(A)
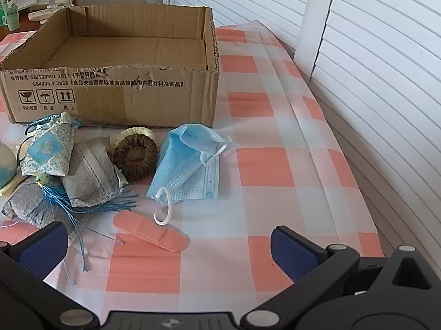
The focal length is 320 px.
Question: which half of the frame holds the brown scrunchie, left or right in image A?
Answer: left

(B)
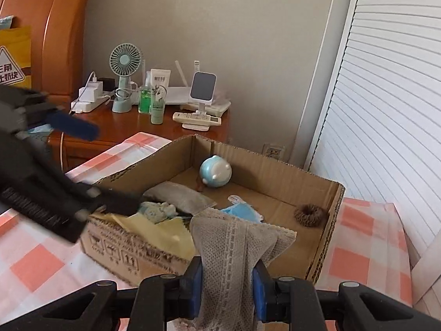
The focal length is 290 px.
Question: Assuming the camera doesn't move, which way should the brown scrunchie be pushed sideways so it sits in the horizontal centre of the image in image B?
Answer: left

